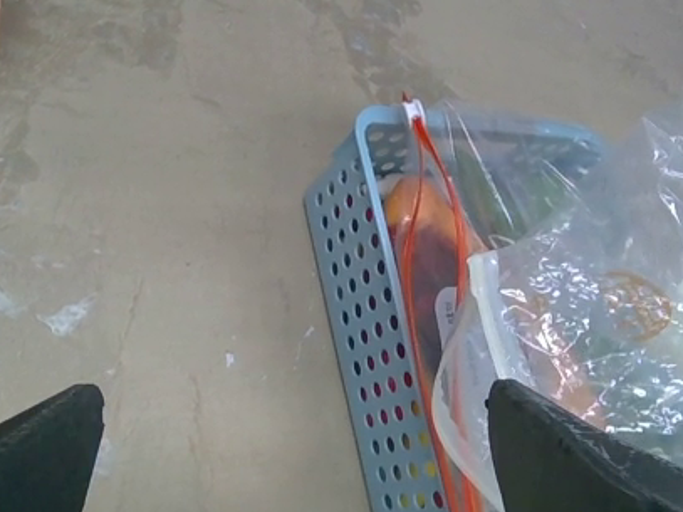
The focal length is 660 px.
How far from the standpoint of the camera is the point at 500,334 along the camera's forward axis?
0.227 m

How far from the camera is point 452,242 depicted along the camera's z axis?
366 millimetres

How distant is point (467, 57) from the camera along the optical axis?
1.824ft

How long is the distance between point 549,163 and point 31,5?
1.133 feet

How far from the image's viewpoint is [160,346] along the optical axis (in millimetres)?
340

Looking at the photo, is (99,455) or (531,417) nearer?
(531,417)

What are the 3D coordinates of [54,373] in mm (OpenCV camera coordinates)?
(-139, 57, 309)

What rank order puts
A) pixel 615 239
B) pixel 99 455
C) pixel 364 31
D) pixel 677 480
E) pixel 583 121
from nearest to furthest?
1. pixel 677 480
2. pixel 615 239
3. pixel 99 455
4. pixel 364 31
5. pixel 583 121

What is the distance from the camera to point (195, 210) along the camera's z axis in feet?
1.241

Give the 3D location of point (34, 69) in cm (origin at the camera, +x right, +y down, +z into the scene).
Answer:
(-16.9, -10.2, 35.8)

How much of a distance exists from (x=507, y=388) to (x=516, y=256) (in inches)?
4.09

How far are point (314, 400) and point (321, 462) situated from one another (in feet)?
0.115

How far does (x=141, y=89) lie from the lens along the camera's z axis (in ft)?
1.272

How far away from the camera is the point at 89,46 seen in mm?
380

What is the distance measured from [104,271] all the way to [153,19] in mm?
171

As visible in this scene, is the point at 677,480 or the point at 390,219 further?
the point at 390,219

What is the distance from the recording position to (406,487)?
332 millimetres

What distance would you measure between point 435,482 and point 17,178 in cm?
25.9

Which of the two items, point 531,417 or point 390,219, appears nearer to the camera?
point 531,417

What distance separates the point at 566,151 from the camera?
45.7cm

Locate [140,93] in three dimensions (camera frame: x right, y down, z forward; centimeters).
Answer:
(-11.9, -9.6, 38.6)

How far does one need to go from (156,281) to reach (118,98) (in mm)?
112

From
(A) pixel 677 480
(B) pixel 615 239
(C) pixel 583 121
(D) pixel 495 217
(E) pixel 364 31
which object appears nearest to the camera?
(A) pixel 677 480
